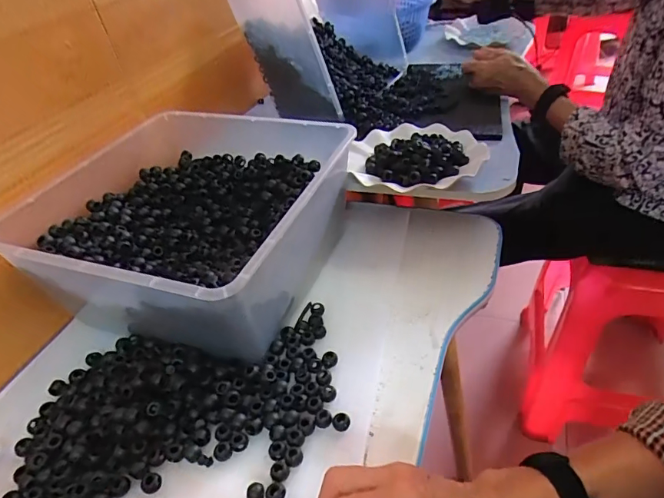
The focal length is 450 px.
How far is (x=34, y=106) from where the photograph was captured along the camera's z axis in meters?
0.52

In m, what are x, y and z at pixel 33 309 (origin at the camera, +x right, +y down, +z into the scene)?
(-0.330, 0.067, 0.536)

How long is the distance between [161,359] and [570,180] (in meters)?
0.66

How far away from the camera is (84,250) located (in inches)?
20.50

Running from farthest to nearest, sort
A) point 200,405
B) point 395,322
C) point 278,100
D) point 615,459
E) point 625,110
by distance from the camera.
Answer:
point 278,100, point 625,110, point 395,322, point 200,405, point 615,459

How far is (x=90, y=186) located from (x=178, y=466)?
363 mm

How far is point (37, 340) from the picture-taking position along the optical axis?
1.787 ft

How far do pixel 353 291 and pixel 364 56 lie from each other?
634 millimetres

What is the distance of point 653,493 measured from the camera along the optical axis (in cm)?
31.0

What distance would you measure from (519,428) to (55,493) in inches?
38.93

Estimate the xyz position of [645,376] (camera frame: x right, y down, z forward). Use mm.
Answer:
(824, 336, 1127)

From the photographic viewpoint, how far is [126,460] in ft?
1.32

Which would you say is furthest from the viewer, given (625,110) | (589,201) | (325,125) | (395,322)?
(589,201)

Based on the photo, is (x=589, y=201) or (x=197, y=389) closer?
(x=197, y=389)

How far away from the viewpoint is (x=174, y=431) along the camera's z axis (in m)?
0.42

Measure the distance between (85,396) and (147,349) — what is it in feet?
0.22

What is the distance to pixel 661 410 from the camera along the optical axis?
340 millimetres

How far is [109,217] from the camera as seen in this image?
564mm

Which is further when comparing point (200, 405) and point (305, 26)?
point (305, 26)

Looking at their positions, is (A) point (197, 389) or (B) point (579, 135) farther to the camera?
(B) point (579, 135)

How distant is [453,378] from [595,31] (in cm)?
161.5

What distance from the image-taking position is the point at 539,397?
3.013ft

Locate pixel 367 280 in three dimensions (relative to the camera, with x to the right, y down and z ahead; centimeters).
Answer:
(4.6, 3.9, 56.7)
